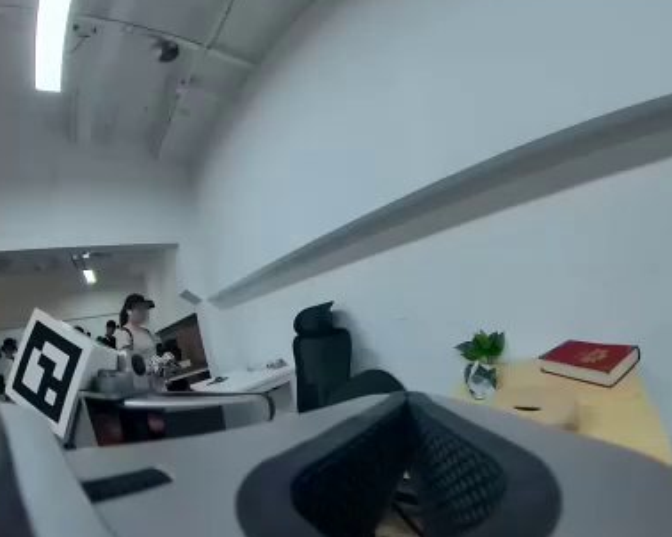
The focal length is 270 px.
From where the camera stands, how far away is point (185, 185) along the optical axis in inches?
131.54

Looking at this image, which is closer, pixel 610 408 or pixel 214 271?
pixel 610 408

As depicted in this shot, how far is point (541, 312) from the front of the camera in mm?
809

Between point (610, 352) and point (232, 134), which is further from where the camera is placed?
point (232, 134)

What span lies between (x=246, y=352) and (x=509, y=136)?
279.2 centimetres

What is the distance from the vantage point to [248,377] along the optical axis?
204.5 cm

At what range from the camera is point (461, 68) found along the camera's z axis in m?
0.83

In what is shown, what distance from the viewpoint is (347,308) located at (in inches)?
62.27

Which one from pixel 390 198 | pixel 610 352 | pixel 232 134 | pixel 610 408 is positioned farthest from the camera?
pixel 232 134

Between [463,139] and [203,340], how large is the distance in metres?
3.31

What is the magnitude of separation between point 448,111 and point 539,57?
0.40 meters

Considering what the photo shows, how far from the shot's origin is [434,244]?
3.750ft

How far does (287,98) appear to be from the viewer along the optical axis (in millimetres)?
1718

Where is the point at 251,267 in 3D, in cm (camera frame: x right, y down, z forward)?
(-64.8, -0.5, 209.6)

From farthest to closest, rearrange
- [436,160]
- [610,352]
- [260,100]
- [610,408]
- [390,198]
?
1. [260,100]
2. [390,198]
3. [436,160]
4. [610,352]
5. [610,408]

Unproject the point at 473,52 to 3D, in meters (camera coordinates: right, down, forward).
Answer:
(0.492, -0.864, 0.782)

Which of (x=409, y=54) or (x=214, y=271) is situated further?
(x=214, y=271)

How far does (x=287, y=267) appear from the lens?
80.01 inches

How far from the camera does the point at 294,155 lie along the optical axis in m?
1.64

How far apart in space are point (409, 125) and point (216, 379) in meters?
2.38

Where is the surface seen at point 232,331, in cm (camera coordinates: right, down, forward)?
(-114.2, 67.7, 293.2)

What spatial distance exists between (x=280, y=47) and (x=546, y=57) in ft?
6.61

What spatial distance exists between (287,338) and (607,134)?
2.26 m
